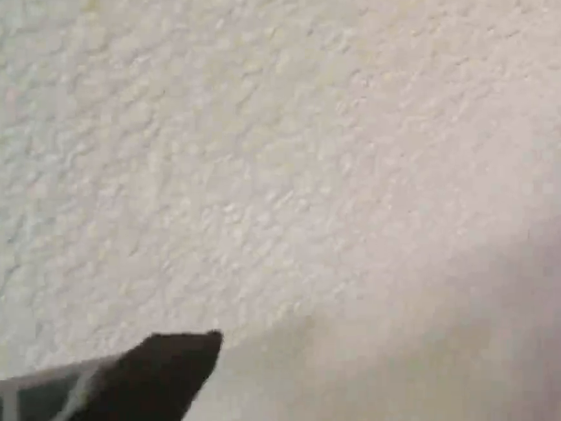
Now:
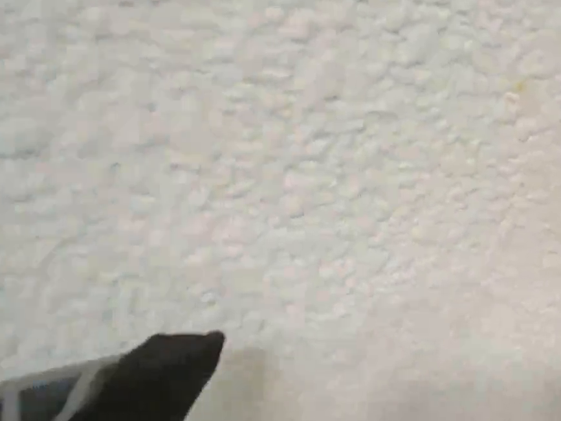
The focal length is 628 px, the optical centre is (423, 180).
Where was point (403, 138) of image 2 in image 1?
out of view
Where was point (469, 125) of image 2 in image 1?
[49, 64]
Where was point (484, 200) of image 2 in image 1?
[114, 139]
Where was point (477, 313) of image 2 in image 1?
[175, 255]
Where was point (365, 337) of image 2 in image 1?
[40, 308]
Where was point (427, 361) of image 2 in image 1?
[135, 315]
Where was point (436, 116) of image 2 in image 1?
out of view
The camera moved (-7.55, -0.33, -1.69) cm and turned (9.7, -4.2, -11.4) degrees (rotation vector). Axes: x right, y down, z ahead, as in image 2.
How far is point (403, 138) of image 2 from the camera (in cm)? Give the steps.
Match in image 1: out of view, so can't triangulate
Depth: about 14.3 cm
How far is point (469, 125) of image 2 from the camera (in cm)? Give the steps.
Match in image 1: (49, 64)
Lens distortion: too large to triangulate
Depth: about 15.0 cm
